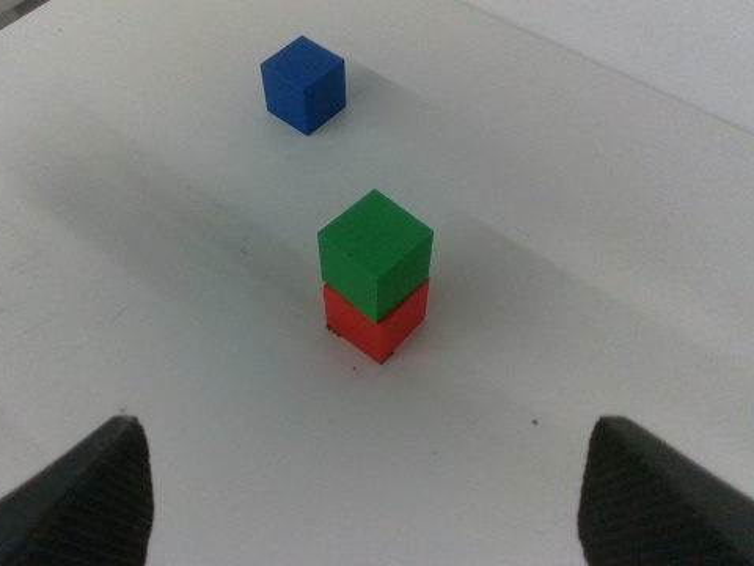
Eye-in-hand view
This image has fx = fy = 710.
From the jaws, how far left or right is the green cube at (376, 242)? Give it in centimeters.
1.9 cm right
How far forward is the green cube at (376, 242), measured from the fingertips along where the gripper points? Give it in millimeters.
284 mm
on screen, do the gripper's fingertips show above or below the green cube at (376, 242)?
below
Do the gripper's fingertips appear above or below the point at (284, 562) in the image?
above
